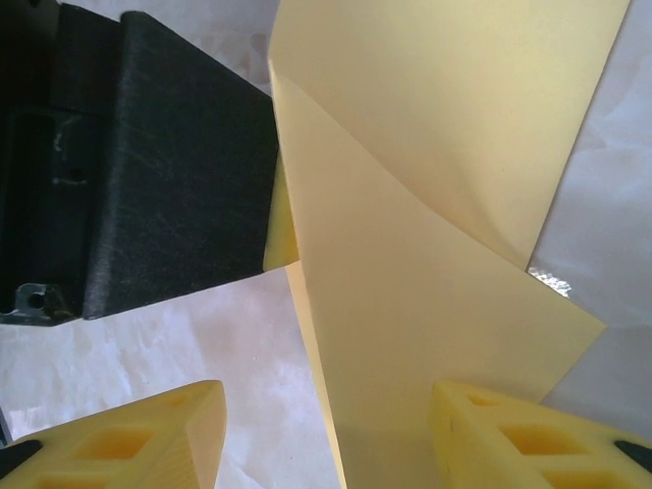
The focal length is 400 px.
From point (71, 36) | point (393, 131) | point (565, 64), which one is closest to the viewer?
point (71, 36)

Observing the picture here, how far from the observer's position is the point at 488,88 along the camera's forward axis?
10.7 cm

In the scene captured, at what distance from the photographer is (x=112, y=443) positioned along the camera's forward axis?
7.1 centimetres

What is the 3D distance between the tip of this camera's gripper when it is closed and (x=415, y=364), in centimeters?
2.7

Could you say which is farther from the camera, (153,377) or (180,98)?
(153,377)

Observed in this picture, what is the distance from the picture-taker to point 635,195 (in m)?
0.09

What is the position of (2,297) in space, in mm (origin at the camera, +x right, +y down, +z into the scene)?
(-59, 9, 73)

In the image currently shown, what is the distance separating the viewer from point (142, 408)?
7.6 centimetres

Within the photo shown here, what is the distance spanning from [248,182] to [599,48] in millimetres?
88

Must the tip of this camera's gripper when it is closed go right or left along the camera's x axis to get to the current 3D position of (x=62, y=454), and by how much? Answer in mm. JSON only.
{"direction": "left", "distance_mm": 41}

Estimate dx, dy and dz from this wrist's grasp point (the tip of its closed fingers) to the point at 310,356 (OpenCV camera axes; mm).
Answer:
(-6, 0, 38)

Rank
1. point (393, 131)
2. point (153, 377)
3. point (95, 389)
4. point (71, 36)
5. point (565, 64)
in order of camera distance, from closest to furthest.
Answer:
point (71, 36) → point (565, 64) → point (393, 131) → point (153, 377) → point (95, 389)

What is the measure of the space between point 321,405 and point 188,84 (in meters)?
0.10

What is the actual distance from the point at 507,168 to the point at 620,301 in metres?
0.04

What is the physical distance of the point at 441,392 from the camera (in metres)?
0.08

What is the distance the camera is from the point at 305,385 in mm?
131

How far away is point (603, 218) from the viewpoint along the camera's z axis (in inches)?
3.51

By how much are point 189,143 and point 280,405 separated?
0.10 metres

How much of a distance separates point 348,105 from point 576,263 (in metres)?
0.08

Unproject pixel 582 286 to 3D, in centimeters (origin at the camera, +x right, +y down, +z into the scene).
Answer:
(5.8, 0.9, 9.0)

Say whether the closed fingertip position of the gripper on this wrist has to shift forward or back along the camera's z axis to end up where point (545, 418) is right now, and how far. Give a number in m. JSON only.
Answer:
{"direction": "back", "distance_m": 0.023}

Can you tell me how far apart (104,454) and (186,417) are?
0.051 ft

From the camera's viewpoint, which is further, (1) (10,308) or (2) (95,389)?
(2) (95,389)

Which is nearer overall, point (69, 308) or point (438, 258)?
point (69, 308)

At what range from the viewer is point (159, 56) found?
0.07 m

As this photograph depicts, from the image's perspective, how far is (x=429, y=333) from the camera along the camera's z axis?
0.11m

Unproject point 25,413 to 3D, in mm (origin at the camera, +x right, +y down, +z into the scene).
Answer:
(-191, 104, 252)
